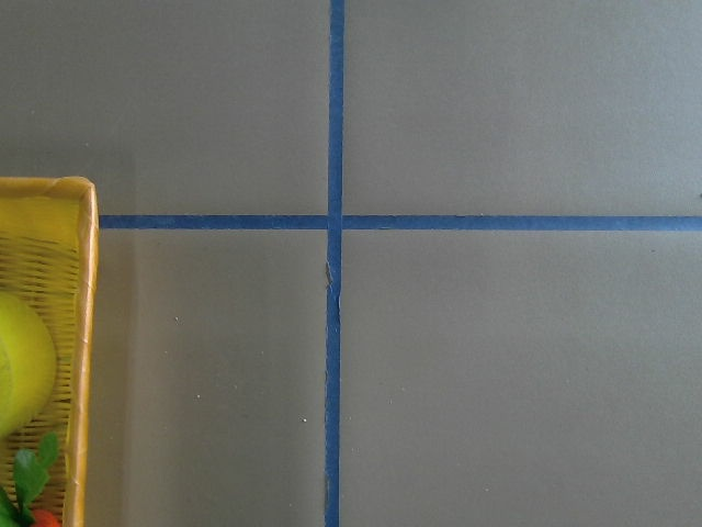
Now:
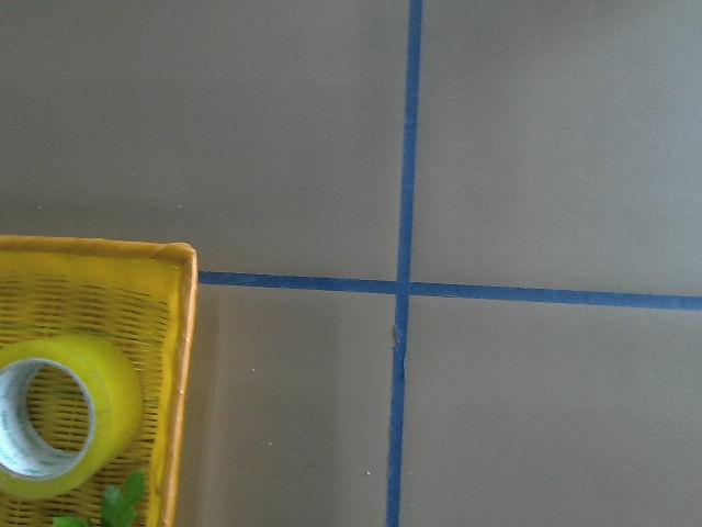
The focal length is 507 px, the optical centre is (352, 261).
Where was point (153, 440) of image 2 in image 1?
[69, 400]
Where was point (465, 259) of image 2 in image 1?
[400, 188]
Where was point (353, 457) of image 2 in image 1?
[289, 405]
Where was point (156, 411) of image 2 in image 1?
[69, 368]
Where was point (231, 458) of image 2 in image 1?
[158, 414]
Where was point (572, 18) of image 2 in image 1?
out of view
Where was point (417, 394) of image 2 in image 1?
[354, 335]
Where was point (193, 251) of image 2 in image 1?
[91, 185]
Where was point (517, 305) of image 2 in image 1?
[456, 235]
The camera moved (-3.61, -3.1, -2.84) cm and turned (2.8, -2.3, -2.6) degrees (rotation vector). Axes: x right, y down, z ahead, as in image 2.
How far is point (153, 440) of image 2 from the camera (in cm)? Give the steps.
Same point in image 1: (69, 400)
Lens distortion: small
With the camera's turn undone = (69, 400) rotated by (-2.8, 2.3, 2.6) degrees = (85, 411)
Parallax in x = 85 - 153 = -68 px
Pixels from centre = 85 - 352 = -267 px
Depth = (focal length * move right - pixels from centre * move ahead) / parallax = (507 * (-3.61) - (-267) * (-2.84)) / (-68) = (-1830.27 - 758.28) / (-68) = -2588.55 / (-68) = 38.1 cm
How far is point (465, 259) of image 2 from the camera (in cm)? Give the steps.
Same point in image 1: (400, 188)
Lens distortion: small
With the camera's turn undone = (400, 188) rotated by (-2.8, 2.3, 2.6) degrees = (423, 216)
Parallax in y = 216 - 259 = -43 px
Pixels from centre = 216 - 261 = -45 px
Depth = (focal length * move down - pixels from centre * move ahead) / parallax = (507 * (-3.1) - (-45) * (-2.84)) / (-43) = (-1571.7 - 127.8) / (-43) = -1699.5 / (-43) = 39.5 cm
